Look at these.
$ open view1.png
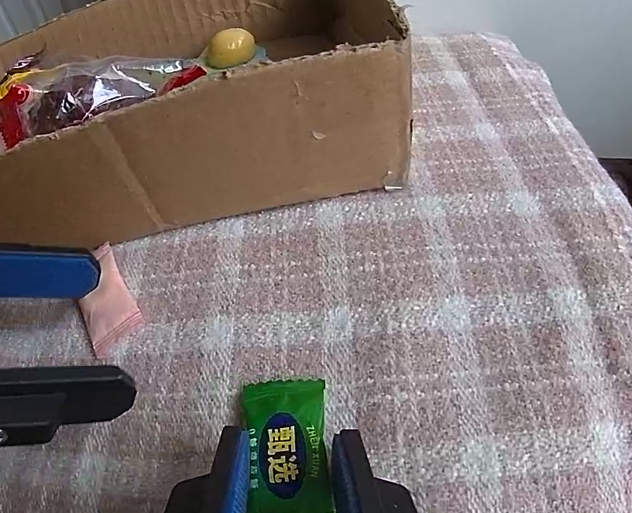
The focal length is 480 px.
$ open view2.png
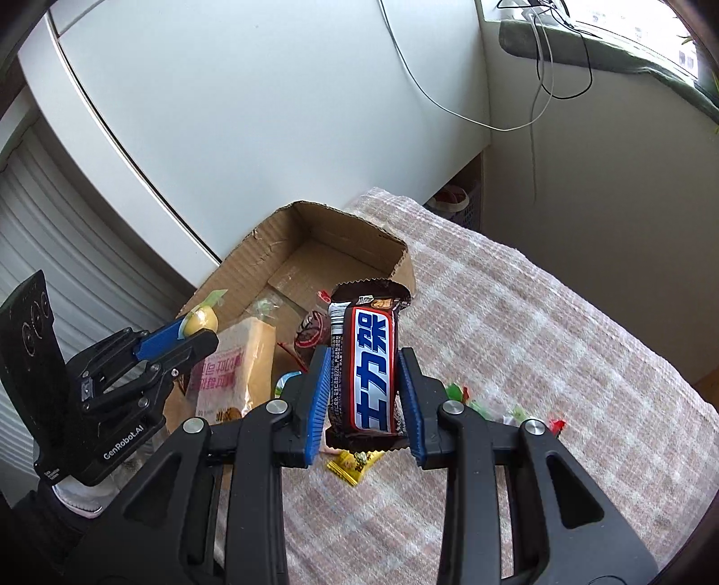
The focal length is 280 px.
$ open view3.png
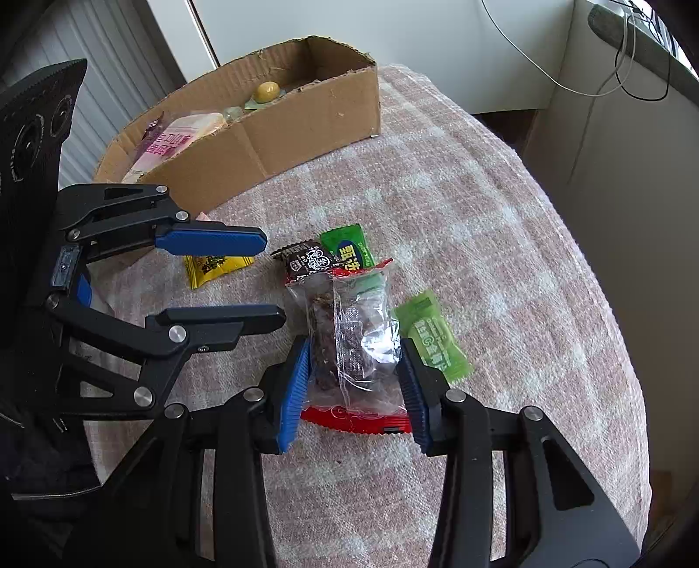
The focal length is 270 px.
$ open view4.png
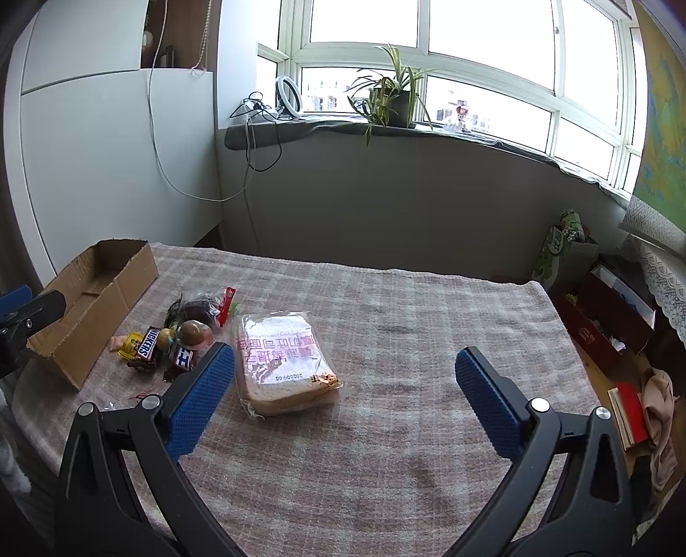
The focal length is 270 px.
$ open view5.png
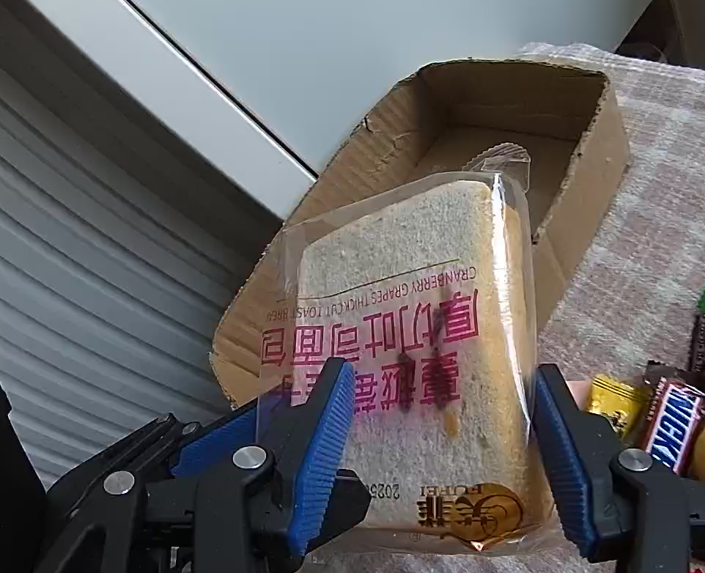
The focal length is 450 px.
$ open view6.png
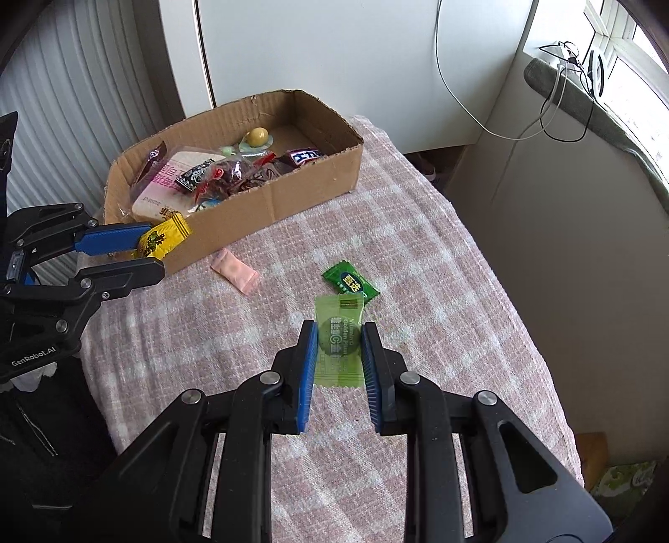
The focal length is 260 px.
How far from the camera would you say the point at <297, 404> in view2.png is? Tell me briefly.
It's about 8.0 cm away.

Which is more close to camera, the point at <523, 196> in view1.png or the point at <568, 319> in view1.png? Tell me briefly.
The point at <568, 319> in view1.png is closer.

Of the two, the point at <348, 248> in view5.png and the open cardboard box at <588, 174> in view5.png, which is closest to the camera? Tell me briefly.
The point at <348, 248> in view5.png is closer.

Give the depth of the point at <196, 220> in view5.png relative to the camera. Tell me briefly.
Roughly 42.7 cm.

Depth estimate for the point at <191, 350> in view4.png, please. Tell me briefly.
Roughly 24.3 cm from the viewpoint.

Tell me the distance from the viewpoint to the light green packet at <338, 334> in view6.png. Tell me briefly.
Depth: 12.0 cm.

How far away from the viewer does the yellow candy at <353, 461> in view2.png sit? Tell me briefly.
I'd say 17.9 cm.

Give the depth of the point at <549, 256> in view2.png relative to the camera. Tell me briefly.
63.1 cm from the camera.

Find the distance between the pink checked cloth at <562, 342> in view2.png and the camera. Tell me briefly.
That's 18.8 cm.

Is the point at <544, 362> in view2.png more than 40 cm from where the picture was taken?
nope

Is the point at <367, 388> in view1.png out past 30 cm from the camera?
nope

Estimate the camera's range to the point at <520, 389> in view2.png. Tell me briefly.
Its depth is about 18.2 cm.

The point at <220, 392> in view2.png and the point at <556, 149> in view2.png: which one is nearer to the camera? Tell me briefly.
That's the point at <220, 392> in view2.png.

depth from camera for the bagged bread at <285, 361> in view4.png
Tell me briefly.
Depth: 22.3 cm.

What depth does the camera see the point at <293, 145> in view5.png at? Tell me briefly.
The point at <293, 145> in view5.png sits about 30.9 cm away.

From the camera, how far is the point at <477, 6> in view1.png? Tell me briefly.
Close to 28.7 cm.

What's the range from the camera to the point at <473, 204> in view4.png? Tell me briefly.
Around 69.9 cm.

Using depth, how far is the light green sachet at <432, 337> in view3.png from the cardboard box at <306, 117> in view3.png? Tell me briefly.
My estimate is 15.4 cm.

